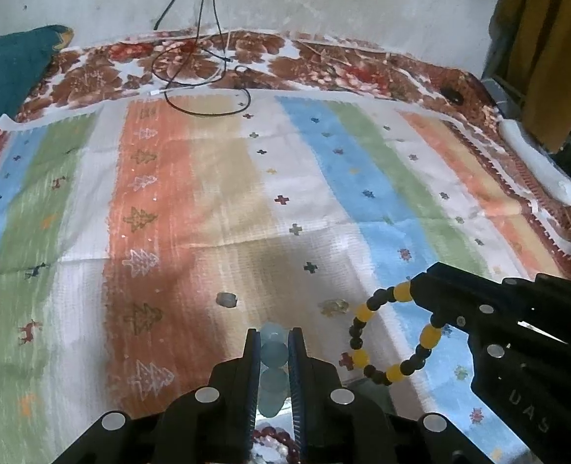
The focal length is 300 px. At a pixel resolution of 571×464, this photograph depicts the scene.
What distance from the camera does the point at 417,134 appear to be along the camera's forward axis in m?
0.673

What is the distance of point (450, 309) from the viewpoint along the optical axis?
122mm

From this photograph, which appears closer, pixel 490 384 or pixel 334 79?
pixel 490 384

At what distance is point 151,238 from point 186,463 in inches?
12.57

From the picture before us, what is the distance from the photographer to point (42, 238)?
11.62 inches

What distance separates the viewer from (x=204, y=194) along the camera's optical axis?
0.395m

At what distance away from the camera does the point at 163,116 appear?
0.507m

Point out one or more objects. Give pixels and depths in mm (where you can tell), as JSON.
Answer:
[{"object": "black cable", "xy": [198, 80]}, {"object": "small grey stone", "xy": [226, 299], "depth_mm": 300}, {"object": "pale blue bead bracelet", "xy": [274, 359]}, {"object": "small clear trinket", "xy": [334, 306]}, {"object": "striped cloth", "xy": [170, 216], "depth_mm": 357}]

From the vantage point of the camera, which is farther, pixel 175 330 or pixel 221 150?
pixel 221 150

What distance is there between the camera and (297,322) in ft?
0.982

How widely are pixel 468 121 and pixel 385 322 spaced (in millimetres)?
922

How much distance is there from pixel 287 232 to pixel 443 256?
236mm

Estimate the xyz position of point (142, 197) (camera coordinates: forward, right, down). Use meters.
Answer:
(0.369, -0.188, -0.050)

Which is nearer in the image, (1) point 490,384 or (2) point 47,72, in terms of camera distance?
(1) point 490,384

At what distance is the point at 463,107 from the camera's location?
0.894 metres

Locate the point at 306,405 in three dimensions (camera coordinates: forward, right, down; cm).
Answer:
(6.8, 0.6, 4.4)

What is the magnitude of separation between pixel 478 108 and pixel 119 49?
1.220 meters

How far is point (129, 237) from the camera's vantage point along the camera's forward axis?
323 mm
